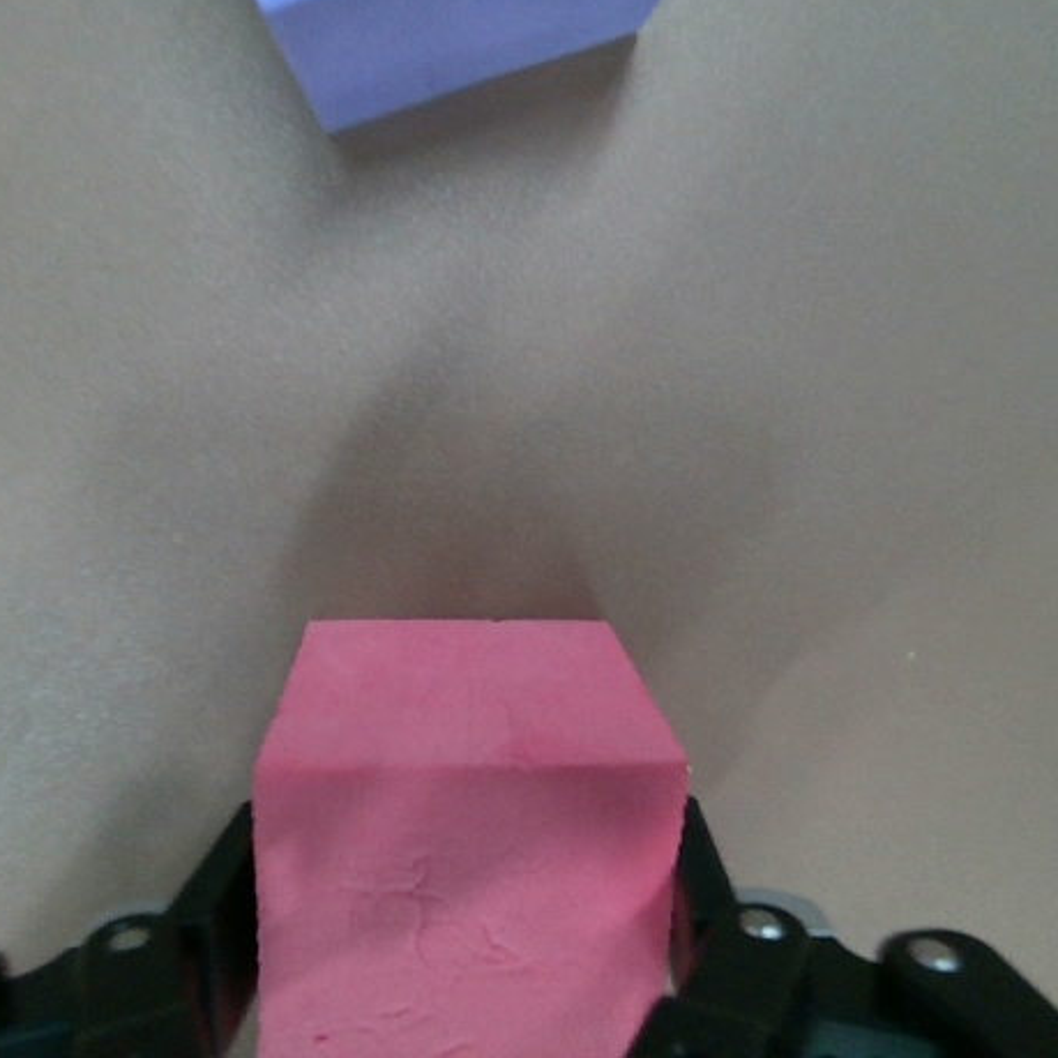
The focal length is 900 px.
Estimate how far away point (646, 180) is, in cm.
16.2
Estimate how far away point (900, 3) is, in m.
0.160
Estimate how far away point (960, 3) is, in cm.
16.1
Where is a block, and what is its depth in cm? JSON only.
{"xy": [381, 33], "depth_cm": 11.6}
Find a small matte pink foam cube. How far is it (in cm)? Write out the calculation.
Position in the image: (469, 794)
Edges: (257, 839), (678, 839)
Size in the image = 678 − 257 = 421 px
Real size ≈ 5.7 cm
Depth = focal length × real size ÷ size in the image = 900 × 5.7 ÷ 421 = 12.2 cm
